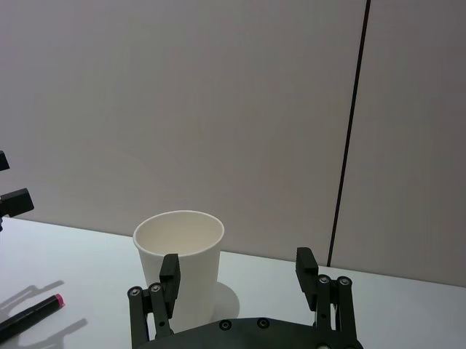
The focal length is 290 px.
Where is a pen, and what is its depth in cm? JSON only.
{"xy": [31, 315], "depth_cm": 30.8}
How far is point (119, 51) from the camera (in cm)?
37.3
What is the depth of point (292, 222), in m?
0.397
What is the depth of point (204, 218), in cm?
30.9
